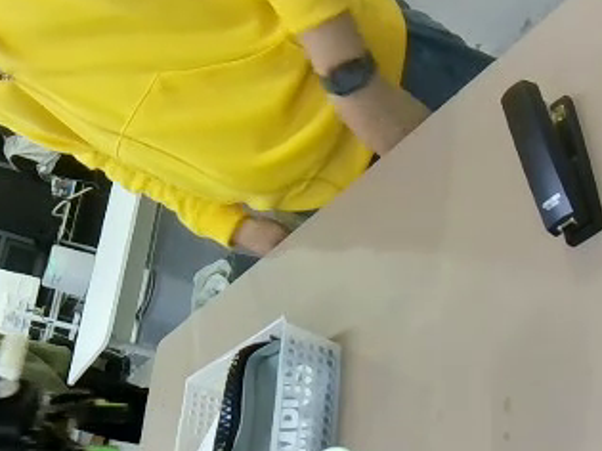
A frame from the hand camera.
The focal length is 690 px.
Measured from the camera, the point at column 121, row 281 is 203 centimeters away.
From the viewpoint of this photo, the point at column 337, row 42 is 70 centimeters away.
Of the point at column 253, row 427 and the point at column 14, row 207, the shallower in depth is the point at column 253, row 427.
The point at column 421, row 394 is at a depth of 56 centimeters.
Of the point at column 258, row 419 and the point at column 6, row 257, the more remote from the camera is the point at column 6, row 257.
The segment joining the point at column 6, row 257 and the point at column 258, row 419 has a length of 557 centimeters.
